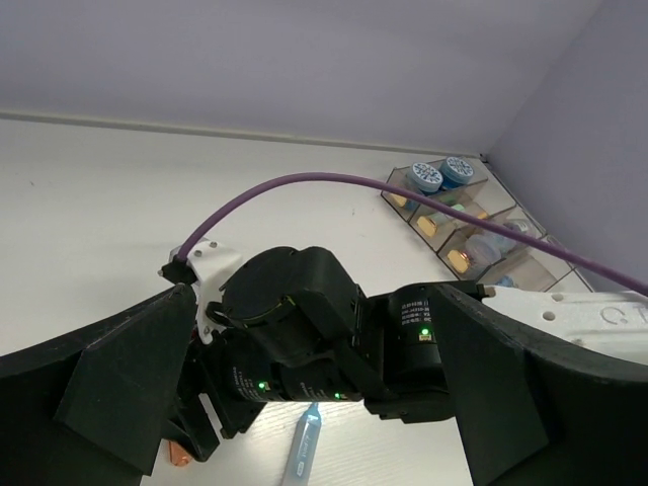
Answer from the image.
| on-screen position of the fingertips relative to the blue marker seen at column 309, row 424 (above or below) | Above. |
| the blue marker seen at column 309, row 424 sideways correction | Left 1.2 cm. |
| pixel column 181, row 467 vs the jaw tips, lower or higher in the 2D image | Lower. |
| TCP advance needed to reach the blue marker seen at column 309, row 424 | 3.4 cm. |
